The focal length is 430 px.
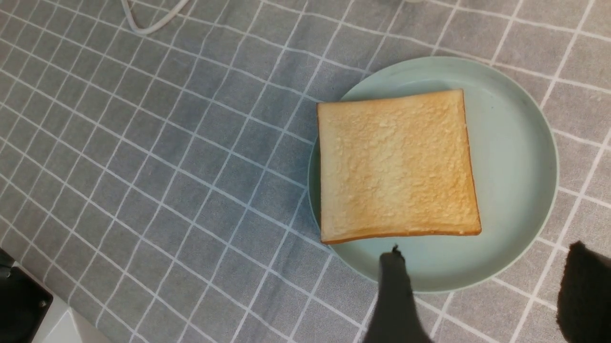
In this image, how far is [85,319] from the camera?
0.450 metres

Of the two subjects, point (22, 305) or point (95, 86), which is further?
point (95, 86)

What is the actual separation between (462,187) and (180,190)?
0.913ft

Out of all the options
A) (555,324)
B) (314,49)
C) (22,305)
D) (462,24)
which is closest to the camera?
(555,324)

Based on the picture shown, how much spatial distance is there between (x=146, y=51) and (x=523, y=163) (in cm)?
42.8

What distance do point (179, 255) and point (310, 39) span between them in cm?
24.7

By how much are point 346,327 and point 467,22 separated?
0.272 metres

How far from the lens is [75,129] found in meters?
0.532

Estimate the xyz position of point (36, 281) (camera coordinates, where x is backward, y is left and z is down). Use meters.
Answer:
(-0.493, 0.315, 0.116)

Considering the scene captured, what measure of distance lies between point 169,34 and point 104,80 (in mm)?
103

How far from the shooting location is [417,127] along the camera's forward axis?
32.5 cm

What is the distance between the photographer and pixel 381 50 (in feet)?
1.287

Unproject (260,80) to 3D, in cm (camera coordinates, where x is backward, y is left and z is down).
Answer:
(-43.9, 5.5, -10.0)

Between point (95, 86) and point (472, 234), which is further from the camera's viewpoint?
point (95, 86)

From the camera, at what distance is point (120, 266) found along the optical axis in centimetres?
44.9

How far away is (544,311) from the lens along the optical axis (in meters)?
0.294

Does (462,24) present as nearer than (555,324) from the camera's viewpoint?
No

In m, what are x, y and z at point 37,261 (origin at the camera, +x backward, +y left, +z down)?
(-0.500, 0.318, 0.094)

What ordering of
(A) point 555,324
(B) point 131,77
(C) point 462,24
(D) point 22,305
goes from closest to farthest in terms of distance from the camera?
(A) point 555,324, (C) point 462,24, (D) point 22,305, (B) point 131,77

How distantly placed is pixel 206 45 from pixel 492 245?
0.355 metres

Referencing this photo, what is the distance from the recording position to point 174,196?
1.458ft

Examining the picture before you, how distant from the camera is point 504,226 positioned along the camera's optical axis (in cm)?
31.2

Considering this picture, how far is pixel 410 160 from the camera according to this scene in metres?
0.318
